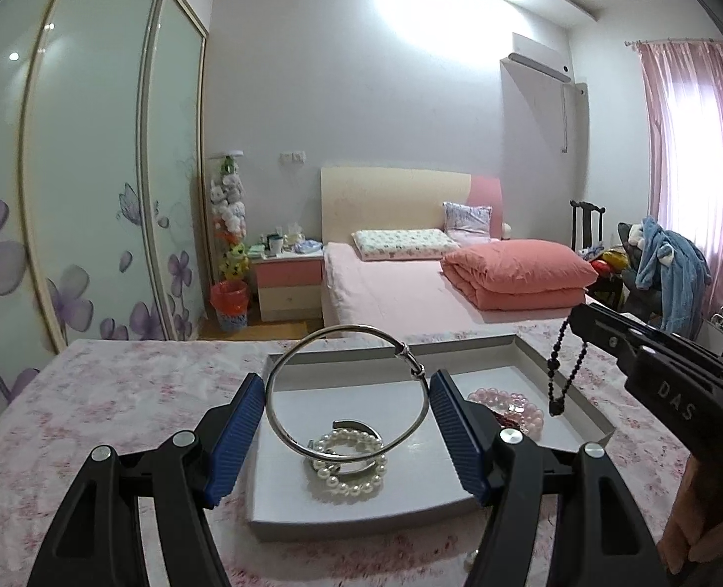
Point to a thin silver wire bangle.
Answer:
(274,413)

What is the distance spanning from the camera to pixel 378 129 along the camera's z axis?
2.07m

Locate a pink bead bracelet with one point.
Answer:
(507, 405)

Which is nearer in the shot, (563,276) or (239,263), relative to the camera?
(563,276)

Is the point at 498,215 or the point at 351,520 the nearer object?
the point at 351,520

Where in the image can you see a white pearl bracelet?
(348, 464)

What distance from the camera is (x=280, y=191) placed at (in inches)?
82.88

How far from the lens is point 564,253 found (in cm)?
128.6

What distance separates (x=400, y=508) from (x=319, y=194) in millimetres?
2194

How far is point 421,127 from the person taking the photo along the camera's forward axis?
2.11 meters

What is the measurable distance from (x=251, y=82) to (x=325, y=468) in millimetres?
2436

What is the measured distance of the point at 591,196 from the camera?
237.3 cm

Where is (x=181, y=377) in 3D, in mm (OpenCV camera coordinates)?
(-227, 107, 329)

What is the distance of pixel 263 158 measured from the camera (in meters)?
2.00

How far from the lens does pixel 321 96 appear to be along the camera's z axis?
1.91 meters

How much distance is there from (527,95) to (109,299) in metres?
3.40

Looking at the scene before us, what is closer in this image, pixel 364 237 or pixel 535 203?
pixel 364 237

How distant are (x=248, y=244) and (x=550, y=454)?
92.13 inches

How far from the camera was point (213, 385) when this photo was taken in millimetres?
323

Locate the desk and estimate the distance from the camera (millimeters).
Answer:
(115, 398), 269 millimeters

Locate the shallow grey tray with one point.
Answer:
(348, 517)

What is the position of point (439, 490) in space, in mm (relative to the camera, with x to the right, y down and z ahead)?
(65, 159, 205)
